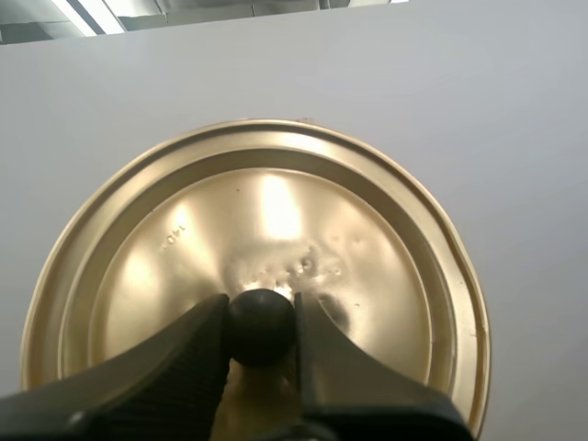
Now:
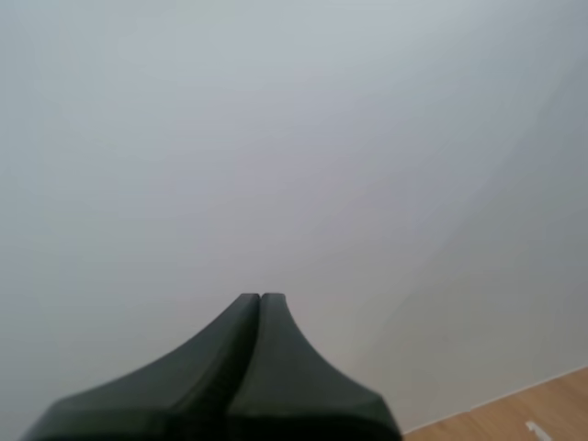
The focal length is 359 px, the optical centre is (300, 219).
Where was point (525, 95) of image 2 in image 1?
out of view
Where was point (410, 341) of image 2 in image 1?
out of view
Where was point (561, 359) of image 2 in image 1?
out of view
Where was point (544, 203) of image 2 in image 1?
out of view
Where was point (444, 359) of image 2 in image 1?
out of view
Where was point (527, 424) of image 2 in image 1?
out of view
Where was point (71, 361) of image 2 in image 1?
out of view
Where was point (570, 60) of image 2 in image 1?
out of view
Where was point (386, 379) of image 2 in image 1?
out of view
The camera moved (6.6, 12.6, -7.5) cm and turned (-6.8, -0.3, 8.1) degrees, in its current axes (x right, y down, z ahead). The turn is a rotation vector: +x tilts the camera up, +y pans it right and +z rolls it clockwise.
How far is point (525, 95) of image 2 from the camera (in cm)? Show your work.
Match in image 1: out of view, so can't triangulate
Depth ~ 49.5 cm
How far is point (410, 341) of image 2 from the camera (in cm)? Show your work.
Match in image 1: out of view, so can't triangulate
Depth ~ 54.4 cm
